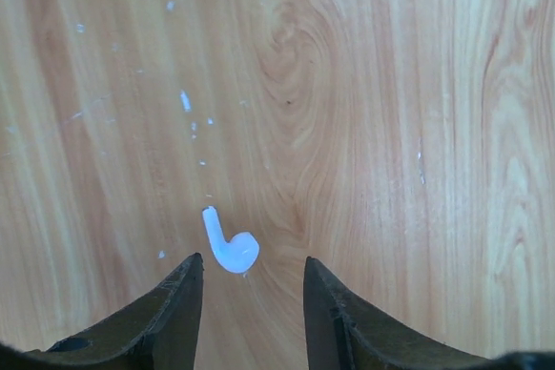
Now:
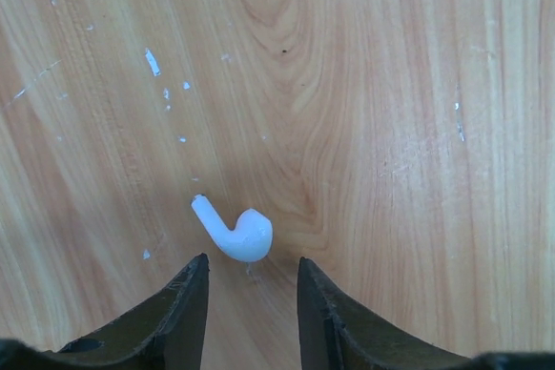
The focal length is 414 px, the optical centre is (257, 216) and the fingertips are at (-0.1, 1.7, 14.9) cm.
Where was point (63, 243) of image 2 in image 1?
[93, 239]
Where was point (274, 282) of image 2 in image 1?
[265, 286]
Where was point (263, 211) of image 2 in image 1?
[261, 226]
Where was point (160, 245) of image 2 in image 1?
[174, 247]
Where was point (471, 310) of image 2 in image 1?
[426, 322]
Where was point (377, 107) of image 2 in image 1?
[357, 151]
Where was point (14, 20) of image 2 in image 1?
[81, 59]
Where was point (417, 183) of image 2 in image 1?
[386, 213]
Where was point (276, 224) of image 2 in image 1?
[270, 238]
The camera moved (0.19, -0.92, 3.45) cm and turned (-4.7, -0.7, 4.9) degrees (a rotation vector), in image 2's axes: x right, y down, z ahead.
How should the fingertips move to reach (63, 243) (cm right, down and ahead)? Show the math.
Match in image 1: (93, 239)
Lens distortion: small
With the camera's turn undone = (93, 239) rotated by (4.7, 0.7, -4.9) degrees = (100, 219)
Parallax in x = 100 - 63 = 37 px
Pixels from centre = 100 - 257 = -157 px
Depth = (focal length × move right - pixels from centre × move ahead) / parallax = (414 × 0.19 - (-157) × 3.45) / 37 = (78.66 - (-541.65)) / 37 = 620.31 / 37 = 16.8 cm
Right of the camera = (x - centre x) × depth / focal length = (63 - 257) × 16.8 / 414 = -7.9 cm
Down from the camera = (y - centre y) × depth / focal length = (243 - 216) × 16.8 / 414 = 1.1 cm
Offset = (right, down, depth) - fingertips = (-7.9, 1.1, 16.8) - (-0.1, 1.7, 14.9) = (-7.8, -0.6, 1.9) cm
Between the fingers? no
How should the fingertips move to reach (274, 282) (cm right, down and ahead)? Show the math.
Match in image 1: (265, 286)
Lens distortion: small
With the camera's turn undone = (265, 286) rotated by (4.7, 0.7, -4.9) degrees = (274, 250)
Parallax in y = 250 - 282 = -32 px
Pixels from centre = 250 - 216 = 34 px
Depth = (focal length × move down - pixels from centre × move ahead) / parallax = (414 × (-0.92) - 34 × 3.45) / (-32) = (-380.88 - 117.3) / (-32) = -498.18 / (-32) = 15.6 cm
Right of the camera = (x - centre x) × depth / focal length = (274 - 257) × 15.6 / 414 = 0.6 cm
Down from the camera = (y - centre y) × depth / focal length = (282 - 216) × 15.6 / 414 = 2.5 cm
Offset = (right, down, depth) - fingertips = (0.6, 2.5, 15.6) - (-0.1, 1.7, 14.9) = (0.7, 0.8, 0.7) cm
Between the fingers? yes
